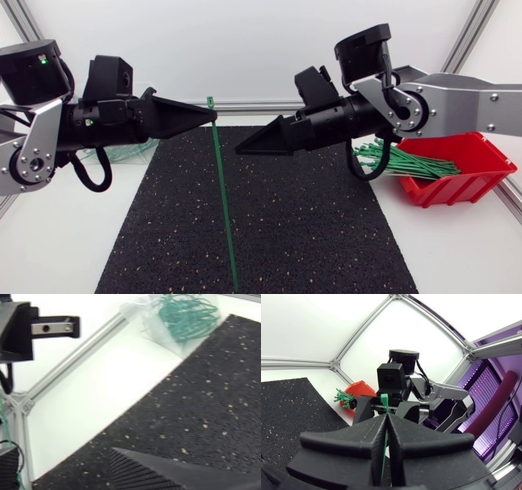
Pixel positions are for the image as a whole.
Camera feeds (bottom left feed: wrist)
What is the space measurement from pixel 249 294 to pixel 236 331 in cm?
14.4

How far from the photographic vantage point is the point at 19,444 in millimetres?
562

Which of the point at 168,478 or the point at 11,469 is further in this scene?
the point at 11,469

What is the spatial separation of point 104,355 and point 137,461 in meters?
0.64

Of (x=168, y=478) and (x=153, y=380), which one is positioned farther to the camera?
(x=153, y=380)

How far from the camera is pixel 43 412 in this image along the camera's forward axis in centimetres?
67.6

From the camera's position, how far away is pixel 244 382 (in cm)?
36.2

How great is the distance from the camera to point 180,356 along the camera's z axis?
0.51m

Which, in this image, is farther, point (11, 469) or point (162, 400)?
point (162, 400)

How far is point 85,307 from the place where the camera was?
735 mm

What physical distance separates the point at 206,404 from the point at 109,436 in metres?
0.19

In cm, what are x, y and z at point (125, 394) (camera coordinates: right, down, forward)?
(-1.0, 0.7, 52.7)

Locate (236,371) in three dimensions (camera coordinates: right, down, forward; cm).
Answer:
(19.0, -3.5, 38.6)

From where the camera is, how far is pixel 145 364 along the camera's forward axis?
0.57 meters

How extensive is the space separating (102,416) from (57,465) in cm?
14.6

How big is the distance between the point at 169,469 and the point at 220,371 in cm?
37.1

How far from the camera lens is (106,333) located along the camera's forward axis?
76.5 cm

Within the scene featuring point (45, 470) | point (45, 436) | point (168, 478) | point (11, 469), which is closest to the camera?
point (168, 478)

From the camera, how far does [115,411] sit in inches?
19.94

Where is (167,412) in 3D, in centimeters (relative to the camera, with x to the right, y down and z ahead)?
(6.6, 3.6, 41.2)

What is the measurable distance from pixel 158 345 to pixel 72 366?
313mm

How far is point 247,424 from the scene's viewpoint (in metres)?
0.31

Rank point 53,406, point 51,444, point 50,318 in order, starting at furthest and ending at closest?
point 53,406, point 51,444, point 50,318
